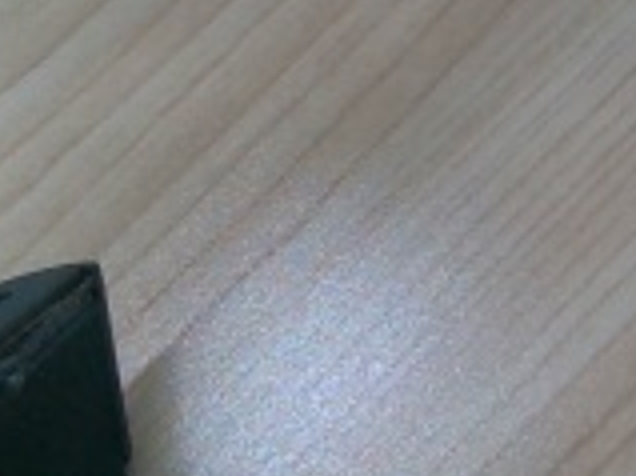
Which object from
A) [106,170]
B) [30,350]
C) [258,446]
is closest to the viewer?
[30,350]

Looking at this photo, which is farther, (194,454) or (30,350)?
(194,454)

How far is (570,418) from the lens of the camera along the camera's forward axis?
0.096m

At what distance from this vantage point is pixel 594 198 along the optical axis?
0.109 metres

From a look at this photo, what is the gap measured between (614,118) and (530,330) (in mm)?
33

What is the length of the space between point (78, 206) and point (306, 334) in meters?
0.035

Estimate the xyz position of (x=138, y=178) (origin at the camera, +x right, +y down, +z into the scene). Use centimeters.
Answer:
(-2.2, -0.7, 12.0)

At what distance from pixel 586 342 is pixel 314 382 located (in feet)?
0.107

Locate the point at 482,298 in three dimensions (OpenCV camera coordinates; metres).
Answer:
(0.020, 0.007, 0.104)

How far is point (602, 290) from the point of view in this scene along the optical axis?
10.2 cm

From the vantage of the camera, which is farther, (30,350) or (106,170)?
(106,170)

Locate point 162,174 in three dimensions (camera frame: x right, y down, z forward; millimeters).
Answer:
(-19, -8, 120)

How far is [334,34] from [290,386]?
0.171ft

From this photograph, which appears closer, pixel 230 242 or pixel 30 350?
pixel 30 350

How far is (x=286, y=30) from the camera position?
0.422 ft

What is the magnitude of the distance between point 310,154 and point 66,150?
0.032 meters

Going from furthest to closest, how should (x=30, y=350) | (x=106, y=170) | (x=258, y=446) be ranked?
(x=106, y=170) > (x=258, y=446) > (x=30, y=350)

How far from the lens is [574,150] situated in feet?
0.369

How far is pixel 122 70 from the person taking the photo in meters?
0.129

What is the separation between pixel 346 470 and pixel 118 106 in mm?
60

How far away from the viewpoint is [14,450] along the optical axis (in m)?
0.076

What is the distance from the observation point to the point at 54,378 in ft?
0.266

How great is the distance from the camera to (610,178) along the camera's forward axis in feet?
0.360
